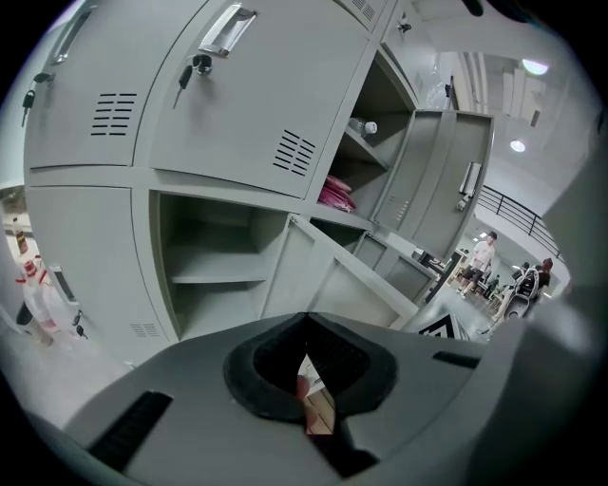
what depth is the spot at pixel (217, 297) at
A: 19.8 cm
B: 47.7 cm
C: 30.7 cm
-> B
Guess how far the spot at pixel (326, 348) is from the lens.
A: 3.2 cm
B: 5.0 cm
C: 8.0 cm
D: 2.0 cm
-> C
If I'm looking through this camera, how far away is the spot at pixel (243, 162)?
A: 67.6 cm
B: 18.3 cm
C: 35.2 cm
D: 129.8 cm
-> B
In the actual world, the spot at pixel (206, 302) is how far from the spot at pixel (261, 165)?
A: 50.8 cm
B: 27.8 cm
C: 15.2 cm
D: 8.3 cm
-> A
